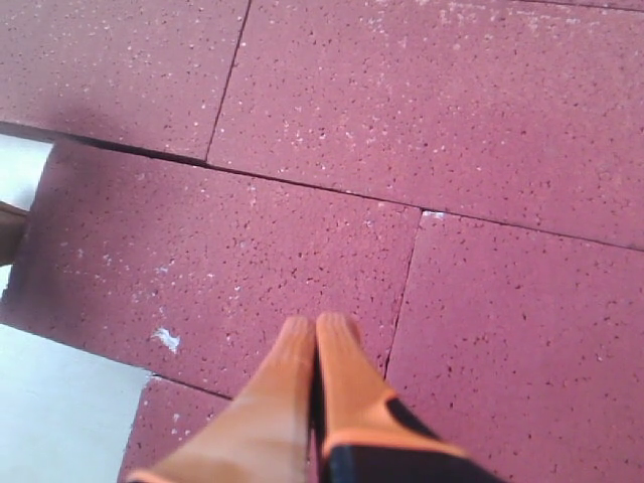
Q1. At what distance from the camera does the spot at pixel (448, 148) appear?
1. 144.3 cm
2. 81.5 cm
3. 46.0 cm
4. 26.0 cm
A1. 4

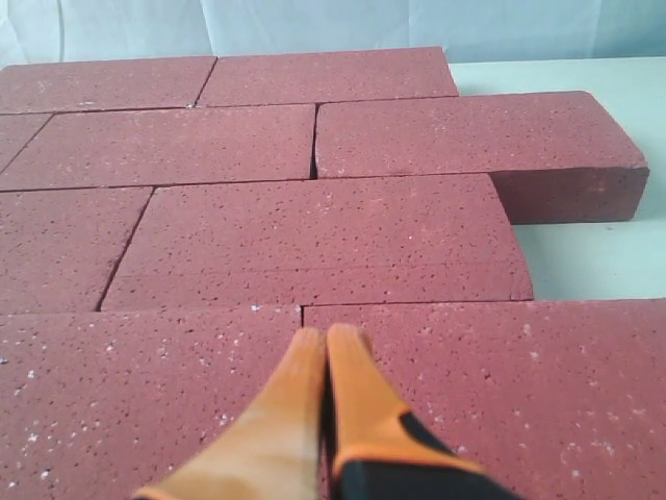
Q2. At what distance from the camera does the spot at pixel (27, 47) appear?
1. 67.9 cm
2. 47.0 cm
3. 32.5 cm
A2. 1

